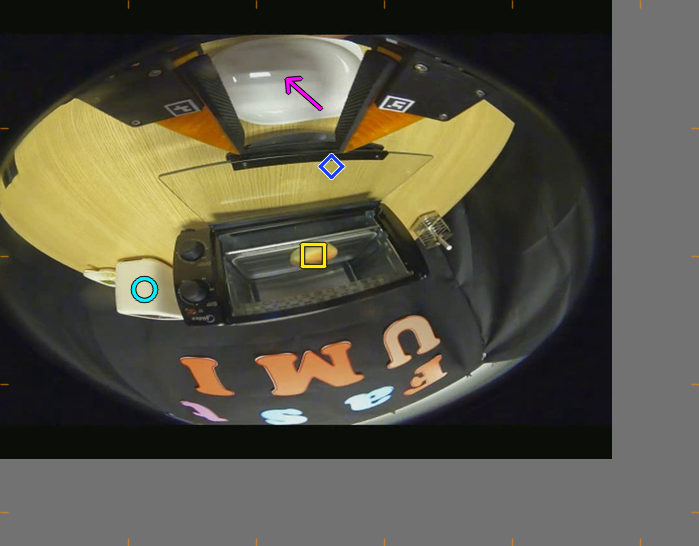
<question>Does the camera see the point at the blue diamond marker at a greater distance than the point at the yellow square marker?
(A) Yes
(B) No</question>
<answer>B</answer>
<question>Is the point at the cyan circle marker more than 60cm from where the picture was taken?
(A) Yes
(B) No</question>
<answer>B</answer>
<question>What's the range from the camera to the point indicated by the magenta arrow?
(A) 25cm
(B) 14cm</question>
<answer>B</answer>
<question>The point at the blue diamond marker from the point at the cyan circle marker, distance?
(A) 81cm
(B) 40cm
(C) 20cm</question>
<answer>B</answer>
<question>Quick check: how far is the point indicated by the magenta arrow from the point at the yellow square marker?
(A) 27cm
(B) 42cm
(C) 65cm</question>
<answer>A</answer>
